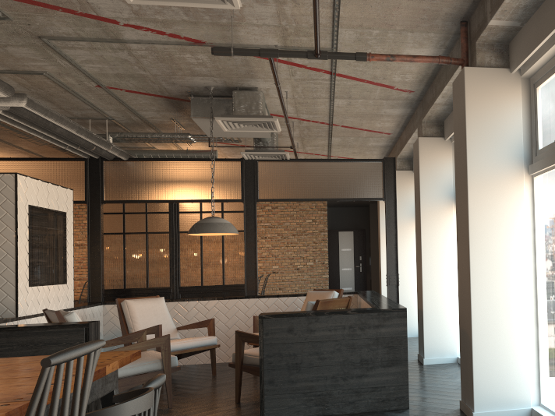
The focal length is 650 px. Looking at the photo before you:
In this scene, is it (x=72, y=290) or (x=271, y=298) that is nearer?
(x=72, y=290)

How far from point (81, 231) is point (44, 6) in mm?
9706

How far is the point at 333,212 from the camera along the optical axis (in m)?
16.9

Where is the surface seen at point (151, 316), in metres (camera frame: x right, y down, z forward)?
(-1.33, 1.23, 7.95)

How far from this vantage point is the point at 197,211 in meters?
10.7

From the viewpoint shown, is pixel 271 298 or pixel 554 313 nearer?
pixel 554 313

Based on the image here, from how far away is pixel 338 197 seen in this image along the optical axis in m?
9.57

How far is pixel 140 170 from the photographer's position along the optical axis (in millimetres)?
9777

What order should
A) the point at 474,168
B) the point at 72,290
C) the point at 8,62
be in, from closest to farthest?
1. the point at 474,168
2. the point at 8,62
3. the point at 72,290

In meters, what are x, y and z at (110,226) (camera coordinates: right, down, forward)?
(-2.36, 0.29, 10.80)

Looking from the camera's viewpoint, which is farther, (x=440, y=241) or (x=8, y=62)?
(x=440, y=241)

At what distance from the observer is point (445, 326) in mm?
7338

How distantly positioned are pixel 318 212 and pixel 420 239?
6.90m

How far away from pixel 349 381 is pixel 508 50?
291 centimetres

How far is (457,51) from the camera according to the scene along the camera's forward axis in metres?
5.51

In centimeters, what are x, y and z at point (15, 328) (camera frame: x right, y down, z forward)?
(-181, 89, 543)

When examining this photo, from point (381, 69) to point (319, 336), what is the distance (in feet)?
8.96

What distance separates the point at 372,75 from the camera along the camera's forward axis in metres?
6.65

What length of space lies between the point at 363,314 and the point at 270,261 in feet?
29.9

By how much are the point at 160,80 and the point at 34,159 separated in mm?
3339

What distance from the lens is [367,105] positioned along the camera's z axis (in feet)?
25.9

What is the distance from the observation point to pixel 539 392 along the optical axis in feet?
15.0

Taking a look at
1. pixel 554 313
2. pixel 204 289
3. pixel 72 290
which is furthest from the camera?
pixel 204 289
